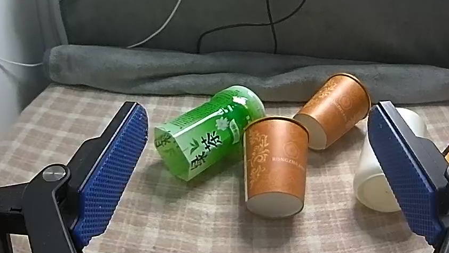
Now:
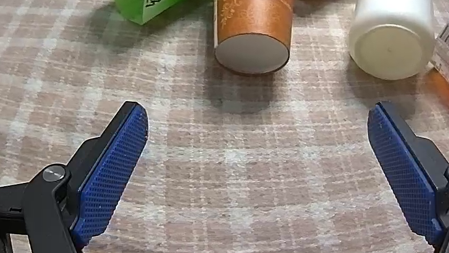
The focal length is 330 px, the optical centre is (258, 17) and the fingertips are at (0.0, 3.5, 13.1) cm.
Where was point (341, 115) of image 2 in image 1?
[348, 243]
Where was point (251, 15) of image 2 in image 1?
[272, 178]
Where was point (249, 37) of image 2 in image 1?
[271, 194]
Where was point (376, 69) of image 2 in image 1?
[377, 205]
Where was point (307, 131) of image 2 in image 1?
out of view
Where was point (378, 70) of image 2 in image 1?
[379, 206]
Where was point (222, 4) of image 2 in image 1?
[250, 169]
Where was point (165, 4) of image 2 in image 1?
[205, 165]
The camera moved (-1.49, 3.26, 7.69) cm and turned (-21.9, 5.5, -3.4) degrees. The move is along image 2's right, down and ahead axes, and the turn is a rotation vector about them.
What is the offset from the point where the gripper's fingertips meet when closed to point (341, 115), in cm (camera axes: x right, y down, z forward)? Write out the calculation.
Same point in image 1: (348, 243)
Lens distortion: too large to triangulate
Depth by eye ≈ 22.9 cm
Right of the camera ≈ 6.1 cm
Down from the camera ≈ 7.1 cm
From the fingertips = (right, down, depth) − fingertips = (6.1, 7.1, 22.9) − (0.0, 3.5, 13.1) = (6.1, 3.6, 9.8) cm
Between the fingers? no
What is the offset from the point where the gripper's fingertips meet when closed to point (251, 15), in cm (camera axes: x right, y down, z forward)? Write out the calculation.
Same point in image 1: (272, 178)
Lens distortion: too large to triangulate
Depth by eye ≈ 21.5 cm
Right of the camera = (x − centre x) × depth ÷ focal length = (251 − 258) × 21.5 ÷ 330 = -0.5 cm
Down from the camera = (y − centre y) × depth ÷ focal length = (15 − 17) × 21.5 ÷ 330 = -0.1 cm
From the fingertips = (right, down, depth) − fingertips = (-0.5, -0.1, 21.5) − (0.0, 3.5, 13.1) = (-0.5, -3.6, 8.4) cm
Between the fingers? no
